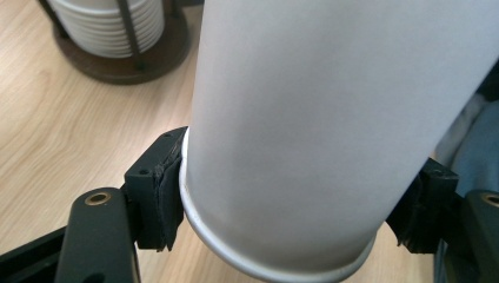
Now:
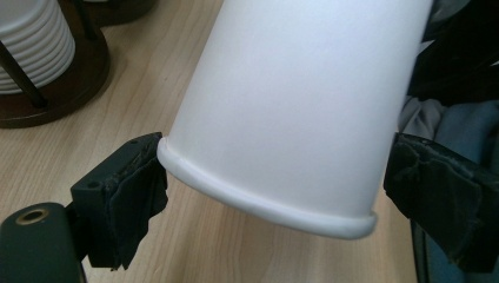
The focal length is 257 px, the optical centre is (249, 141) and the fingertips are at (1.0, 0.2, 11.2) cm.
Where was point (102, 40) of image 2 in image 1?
[183, 18]
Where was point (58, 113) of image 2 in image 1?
[150, 76]
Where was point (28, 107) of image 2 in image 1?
[131, 69]
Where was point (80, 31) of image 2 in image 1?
[169, 9]
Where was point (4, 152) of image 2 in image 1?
[112, 102]
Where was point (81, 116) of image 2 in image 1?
[166, 80]
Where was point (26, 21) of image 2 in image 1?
[144, 2]
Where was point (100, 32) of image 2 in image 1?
[181, 11]
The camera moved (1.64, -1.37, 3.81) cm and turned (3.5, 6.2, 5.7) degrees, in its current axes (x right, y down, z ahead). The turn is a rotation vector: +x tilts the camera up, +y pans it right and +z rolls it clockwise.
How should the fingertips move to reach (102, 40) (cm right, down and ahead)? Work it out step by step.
In image 1: (183, 18)
Lens distortion: small
With the camera's turn undone = (183, 18) rotated by (-3.5, -6.2, -5.7) degrees = (143, 41)
Shift in x = 143 − 102 = 41 px
Pixels from centre = 143 − 249 = -106 px
Depth = (focal length × move right − pixels from centre × move ahead) ÷ shift = (257 × 1.64 − (-106) × 3.81) ÷ 41 = (421.48 − (-403.86)) ÷ 41 = 825.34 ÷ 41 = 20.1 cm
Right of the camera = (x − centre x) × depth ÷ focal length = (102 − 249) × 20.1 ÷ 257 = -11.5 cm
Down from the camera = (y − centre y) × depth ÷ focal length = (40 − 141) × 20.1 ÷ 257 = -7.9 cm
Offset = (right, down, depth) − fingertips = (-11.5, -7.9, 20.1) − (1.0, 0.2, 11.2) = (-12.5, -8.1, 8.9) cm
If I closed now, would that point be between the fingertips? no
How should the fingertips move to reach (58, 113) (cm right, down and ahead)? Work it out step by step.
In image 1: (150, 76)
Lens distortion: small
With the camera's turn undone = (150, 76) rotated by (-3.5, -6.2, -5.7) degrees = (113, 102)
Shift in x = 113 − 58 = 55 px
Pixels from centre = 113 − 249 = -136 px
Depth = (focal length × move right − pixels from centre × move ahead) ÷ shift = (257 × 1.64 − (-136) × 3.81) ÷ 55 = (421.48 − (-518.16)) ÷ 55 = 939.64 ÷ 55 = 17.1 cm
Right of the camera ≈ -12.9 cm
Down from the camera ≈ -1.9 cm
Offset = (right, down, depth) − fingertips = (-12.9, -1.9, 17.1) − (1.0, 0.2, 11.2) = (-13.9, -2.1, 5.9) cm
If I closed now, would that point be between the fingertips? no
